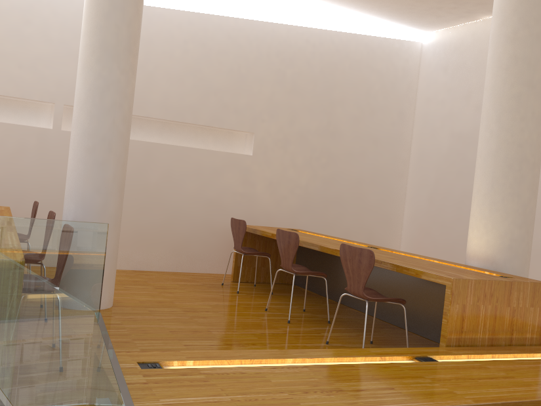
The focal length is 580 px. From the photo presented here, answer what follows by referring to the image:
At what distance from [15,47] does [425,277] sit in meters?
4.42

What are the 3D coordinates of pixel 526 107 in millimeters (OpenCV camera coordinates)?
(1749, -656, 4051)

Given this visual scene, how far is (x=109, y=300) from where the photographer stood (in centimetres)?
426

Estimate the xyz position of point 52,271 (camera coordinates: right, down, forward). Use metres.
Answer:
(-0.88, 0.28, 2.32)

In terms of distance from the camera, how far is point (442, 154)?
7.11 m

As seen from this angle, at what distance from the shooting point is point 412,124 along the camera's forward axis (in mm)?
7632

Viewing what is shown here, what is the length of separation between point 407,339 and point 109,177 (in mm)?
2323

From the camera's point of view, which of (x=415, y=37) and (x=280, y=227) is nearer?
(x=280, y=227)

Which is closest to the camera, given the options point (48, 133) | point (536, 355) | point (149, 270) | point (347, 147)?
point (536, 355)

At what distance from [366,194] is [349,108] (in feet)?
3.60

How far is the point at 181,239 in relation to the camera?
6.38 meters

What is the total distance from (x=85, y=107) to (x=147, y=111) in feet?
6.74

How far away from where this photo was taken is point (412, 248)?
24.4ft

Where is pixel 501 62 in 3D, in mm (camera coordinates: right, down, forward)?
(1616, -982, 4126)

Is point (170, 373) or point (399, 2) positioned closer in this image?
point (170, 373)

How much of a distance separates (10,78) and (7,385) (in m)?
4.07

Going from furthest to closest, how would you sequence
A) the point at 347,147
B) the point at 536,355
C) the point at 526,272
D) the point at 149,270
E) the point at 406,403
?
the point at 347,147, the point at 149,270, the point at 526,272, the point at 536,355, the point at 406,403

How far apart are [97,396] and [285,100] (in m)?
5.19

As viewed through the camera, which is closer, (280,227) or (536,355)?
(536,355)

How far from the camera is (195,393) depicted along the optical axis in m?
2.08

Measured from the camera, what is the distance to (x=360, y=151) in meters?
7.32

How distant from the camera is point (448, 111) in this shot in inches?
279

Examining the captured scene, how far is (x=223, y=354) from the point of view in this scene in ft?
8.56
